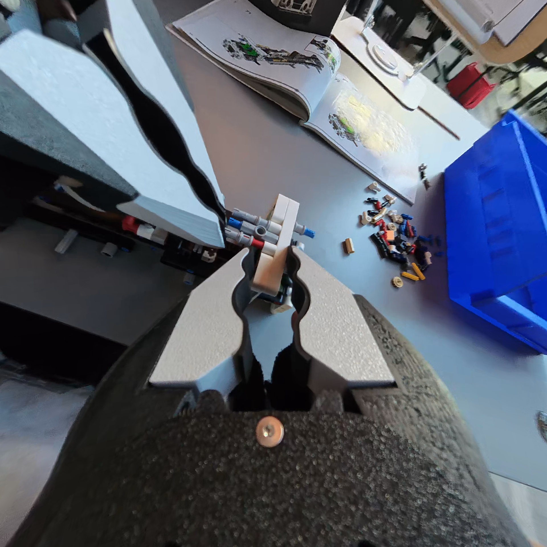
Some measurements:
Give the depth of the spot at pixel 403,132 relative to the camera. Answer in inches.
15.9 in
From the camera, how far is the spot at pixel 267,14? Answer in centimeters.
35.6 cm
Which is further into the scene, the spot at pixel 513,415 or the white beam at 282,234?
The spot at pixel 513,415
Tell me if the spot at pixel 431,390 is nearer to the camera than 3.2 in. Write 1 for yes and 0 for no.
1
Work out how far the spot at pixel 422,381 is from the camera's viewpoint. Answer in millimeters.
63 mm
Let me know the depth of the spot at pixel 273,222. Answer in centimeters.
15.0 cm
